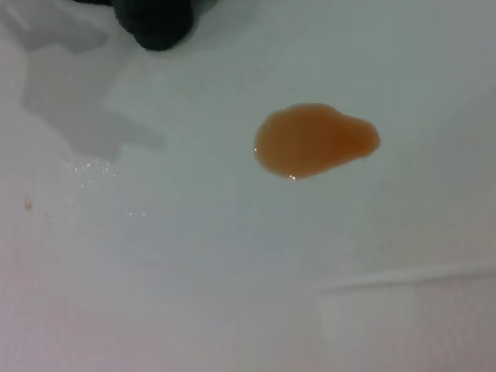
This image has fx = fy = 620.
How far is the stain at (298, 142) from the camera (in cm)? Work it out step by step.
Real span ≈ 4.5 cm
Opposite edges: (256, 157), (361, 120)
Span in pixels = √((361 − 256)² + (157 − 120)²) = 111 px
Depth = focal length × real span / span in pixels = 620 × 4.5 / 111 = 25.1 cm
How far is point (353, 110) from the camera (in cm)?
25.3
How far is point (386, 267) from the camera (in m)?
0.22
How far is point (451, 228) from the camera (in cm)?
22.7
